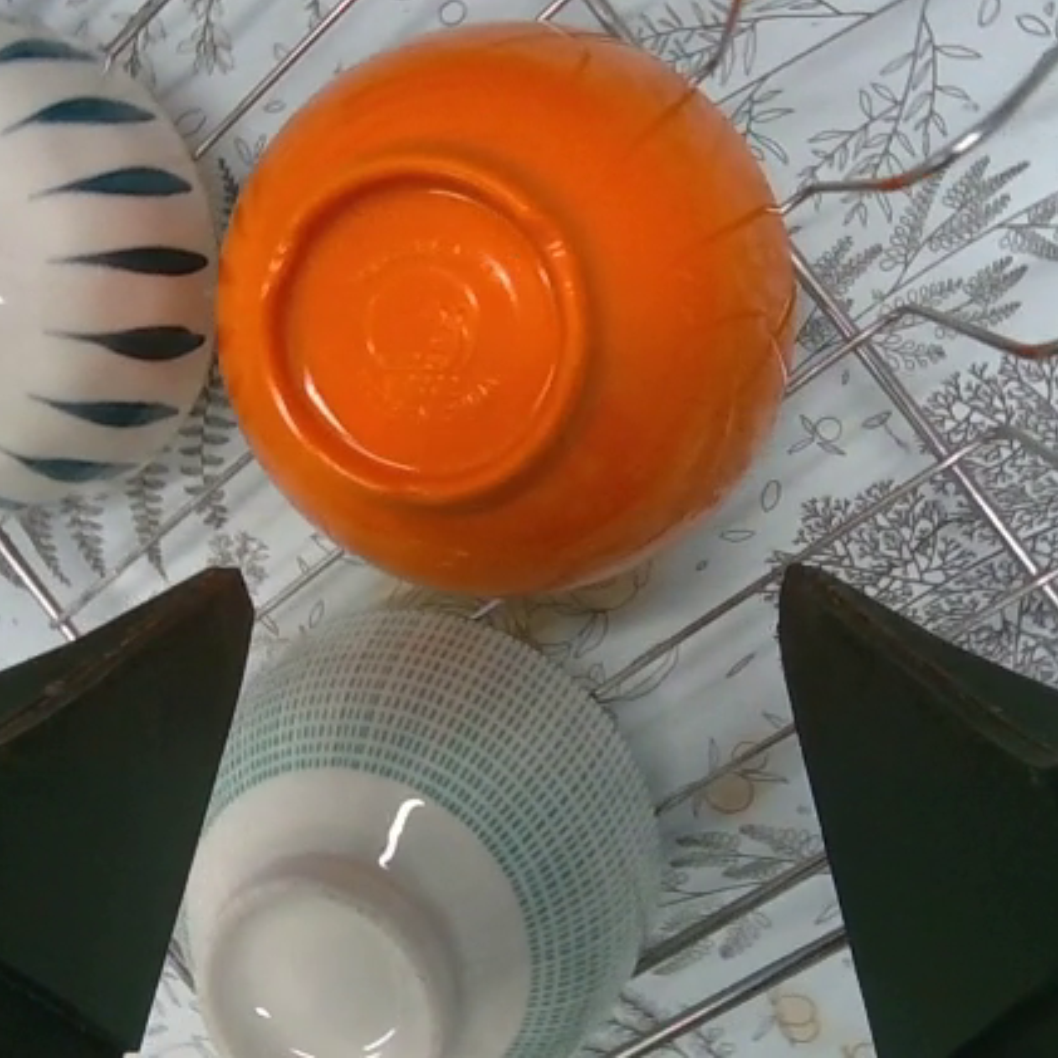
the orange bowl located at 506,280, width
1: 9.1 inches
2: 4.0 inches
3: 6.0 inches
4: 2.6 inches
2
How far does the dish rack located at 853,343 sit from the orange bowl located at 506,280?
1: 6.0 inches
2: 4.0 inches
2
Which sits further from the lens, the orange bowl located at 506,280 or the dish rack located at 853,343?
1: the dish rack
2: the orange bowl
1
